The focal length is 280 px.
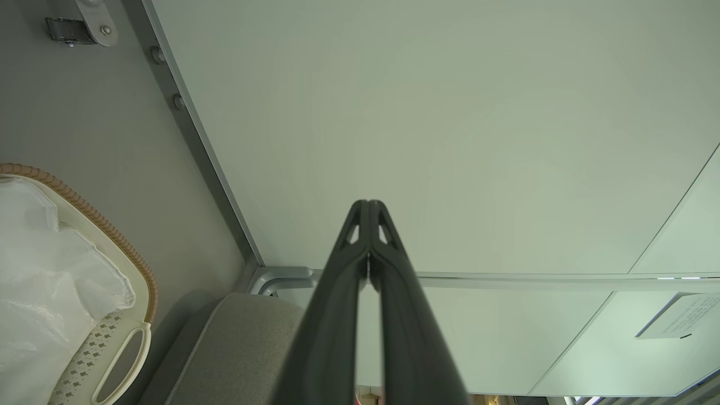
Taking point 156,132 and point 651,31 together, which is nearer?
point 651,31

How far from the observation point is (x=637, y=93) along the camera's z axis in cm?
47.3

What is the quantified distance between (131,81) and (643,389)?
2.29 metres

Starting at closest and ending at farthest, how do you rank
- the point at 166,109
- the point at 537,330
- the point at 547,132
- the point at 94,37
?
1. the point at 94,37
2. the point at 547,132
3. the point at 166,109
4. the point at 537,330

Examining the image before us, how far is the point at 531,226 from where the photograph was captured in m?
0.69

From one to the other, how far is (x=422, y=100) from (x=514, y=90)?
167mm

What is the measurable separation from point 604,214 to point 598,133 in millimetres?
232

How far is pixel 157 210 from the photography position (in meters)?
0.58

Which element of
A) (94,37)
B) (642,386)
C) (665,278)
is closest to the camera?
(94,37)

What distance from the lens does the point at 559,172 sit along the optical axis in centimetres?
58.7

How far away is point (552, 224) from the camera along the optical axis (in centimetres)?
67.4

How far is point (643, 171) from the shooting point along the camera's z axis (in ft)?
1.84

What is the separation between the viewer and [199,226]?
2.324ft

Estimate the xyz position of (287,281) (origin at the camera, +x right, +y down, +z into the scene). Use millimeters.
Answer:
(-241, 291, 911)

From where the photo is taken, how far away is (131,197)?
51.8 centimetres

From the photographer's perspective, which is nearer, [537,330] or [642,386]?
[537,330]

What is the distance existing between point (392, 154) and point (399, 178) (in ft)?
0.21

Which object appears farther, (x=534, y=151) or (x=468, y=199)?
(x=468, y=199)

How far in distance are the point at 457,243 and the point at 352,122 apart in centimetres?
44.2

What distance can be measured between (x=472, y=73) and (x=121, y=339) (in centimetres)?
70.9

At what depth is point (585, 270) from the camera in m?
0.77

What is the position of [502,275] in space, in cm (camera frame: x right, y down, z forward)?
(42.8, 24.6, 82.0)

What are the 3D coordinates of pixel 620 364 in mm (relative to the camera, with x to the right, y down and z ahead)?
(1084, 713, 1080)
